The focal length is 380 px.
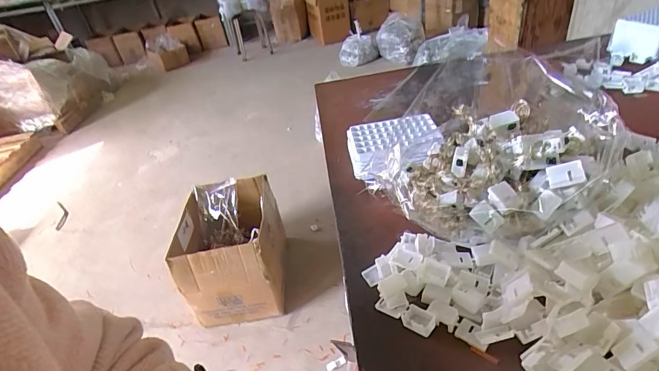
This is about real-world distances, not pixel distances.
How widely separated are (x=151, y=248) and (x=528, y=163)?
63.05 inches

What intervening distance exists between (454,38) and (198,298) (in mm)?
1726

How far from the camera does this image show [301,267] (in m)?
1.477

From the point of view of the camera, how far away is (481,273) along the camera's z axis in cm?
34.9

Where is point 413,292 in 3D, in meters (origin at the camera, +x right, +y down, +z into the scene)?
(0.080, 0.102, 0.361)

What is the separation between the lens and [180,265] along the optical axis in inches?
41.99

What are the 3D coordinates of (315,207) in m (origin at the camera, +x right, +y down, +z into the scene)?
(-0.062, 0.098, 1.669)

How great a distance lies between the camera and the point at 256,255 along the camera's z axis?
106.6 centimetres

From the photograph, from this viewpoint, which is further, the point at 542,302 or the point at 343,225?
the point at 343,225

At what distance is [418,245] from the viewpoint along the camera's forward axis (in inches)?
15.34

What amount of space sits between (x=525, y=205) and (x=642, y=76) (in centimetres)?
50.1

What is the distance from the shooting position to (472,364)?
307 mm

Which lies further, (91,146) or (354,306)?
(91,146)

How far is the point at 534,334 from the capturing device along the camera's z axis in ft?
0.973

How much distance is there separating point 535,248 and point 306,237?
122.8 cm

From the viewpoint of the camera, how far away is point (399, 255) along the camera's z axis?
0.376 metres

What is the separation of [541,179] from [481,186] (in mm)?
52

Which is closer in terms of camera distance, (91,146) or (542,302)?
(542,302)

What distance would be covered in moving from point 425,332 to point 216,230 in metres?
1.096

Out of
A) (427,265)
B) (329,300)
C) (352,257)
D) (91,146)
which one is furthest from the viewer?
(91,146)

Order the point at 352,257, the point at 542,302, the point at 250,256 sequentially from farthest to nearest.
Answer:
the point at 250,256 > the point at 352,257 > the point at 542,302

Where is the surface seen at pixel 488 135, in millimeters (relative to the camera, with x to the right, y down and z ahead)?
(160, -50, 378)

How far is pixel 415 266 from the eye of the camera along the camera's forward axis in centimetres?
35.9
